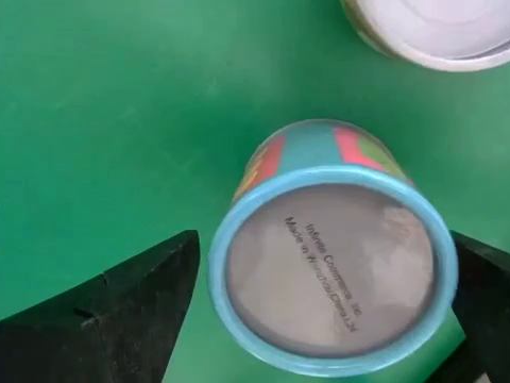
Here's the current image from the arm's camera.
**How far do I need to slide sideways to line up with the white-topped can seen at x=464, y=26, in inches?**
1.5 in right

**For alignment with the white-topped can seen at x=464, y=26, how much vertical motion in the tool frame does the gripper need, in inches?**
2.5 in up

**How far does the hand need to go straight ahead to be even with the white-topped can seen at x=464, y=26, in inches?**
0.4 in

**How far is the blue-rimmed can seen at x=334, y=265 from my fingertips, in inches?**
0.6 in

